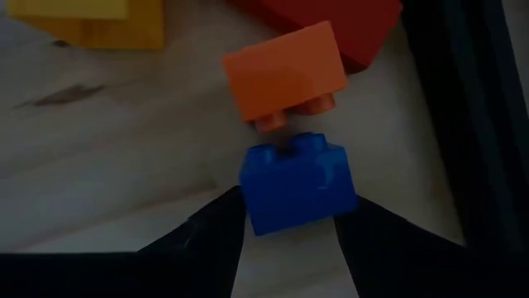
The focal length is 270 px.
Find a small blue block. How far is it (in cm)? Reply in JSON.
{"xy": [297, 189], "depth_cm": 8.0}
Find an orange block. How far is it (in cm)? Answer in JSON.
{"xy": [285, 73], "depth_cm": 7.4}
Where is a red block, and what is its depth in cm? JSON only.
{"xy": [358, 31], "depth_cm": 8.8}
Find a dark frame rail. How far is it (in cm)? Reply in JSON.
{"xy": [463, 124], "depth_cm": 9.6}
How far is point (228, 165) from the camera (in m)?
0.108
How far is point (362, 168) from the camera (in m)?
0.111
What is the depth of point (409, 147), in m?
0.111
